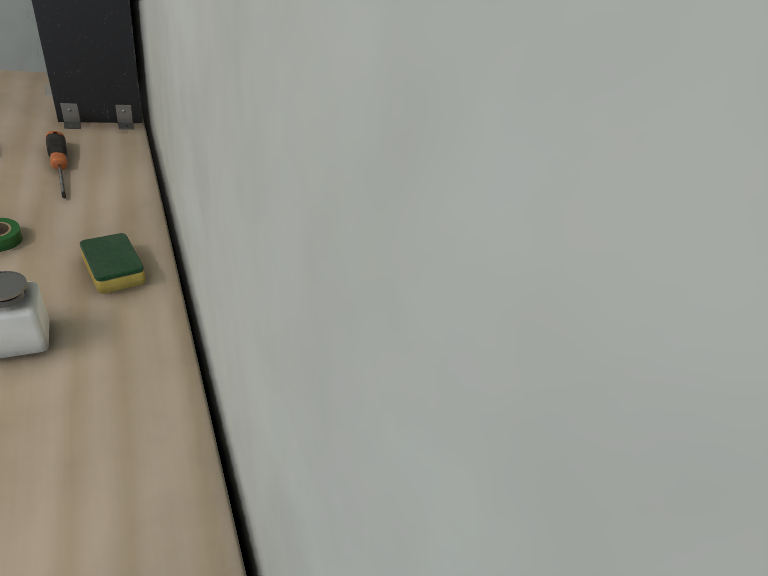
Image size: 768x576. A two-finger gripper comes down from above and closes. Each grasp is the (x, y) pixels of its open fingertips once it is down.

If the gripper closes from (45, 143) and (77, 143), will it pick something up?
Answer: No

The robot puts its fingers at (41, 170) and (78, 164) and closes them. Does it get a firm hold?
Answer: Yes

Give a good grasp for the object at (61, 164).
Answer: [[42, 152], [73, 160]]

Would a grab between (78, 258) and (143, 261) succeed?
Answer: Yes

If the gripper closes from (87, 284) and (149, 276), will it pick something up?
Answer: Yes

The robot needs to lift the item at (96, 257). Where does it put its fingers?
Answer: [[81, 274], [143, 260]]

